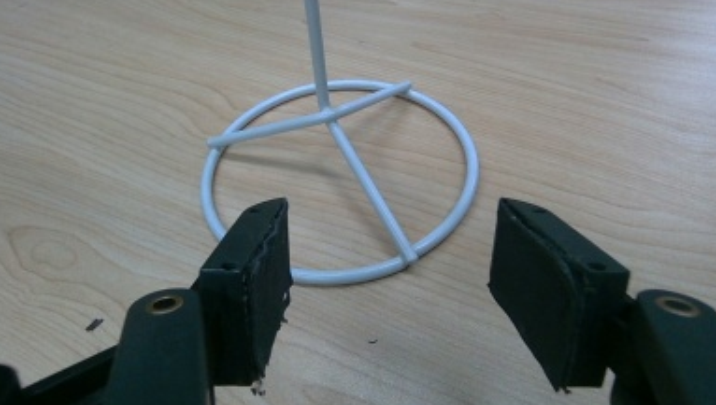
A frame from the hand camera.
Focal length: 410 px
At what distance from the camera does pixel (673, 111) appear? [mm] 217 millimetres
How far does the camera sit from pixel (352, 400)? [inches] 5.3 inches
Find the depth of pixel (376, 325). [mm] 151 millimetres
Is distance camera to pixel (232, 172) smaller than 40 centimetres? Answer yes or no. Yes
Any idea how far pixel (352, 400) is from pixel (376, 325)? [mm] 27 millimetres
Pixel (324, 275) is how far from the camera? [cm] 16.2 centimetres
